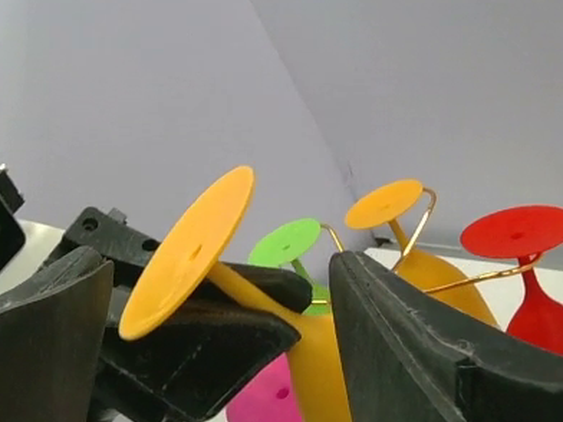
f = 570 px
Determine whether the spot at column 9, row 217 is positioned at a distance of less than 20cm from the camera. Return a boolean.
False
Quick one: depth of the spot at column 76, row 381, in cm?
Somewhere near 11.2cm.
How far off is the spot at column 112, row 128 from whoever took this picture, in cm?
Looks like 88.1cm.
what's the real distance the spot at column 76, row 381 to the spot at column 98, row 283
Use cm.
About 2.4cm, straight-line.
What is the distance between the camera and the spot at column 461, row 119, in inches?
Estimated at 34.3in.
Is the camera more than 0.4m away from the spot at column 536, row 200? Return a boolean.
True
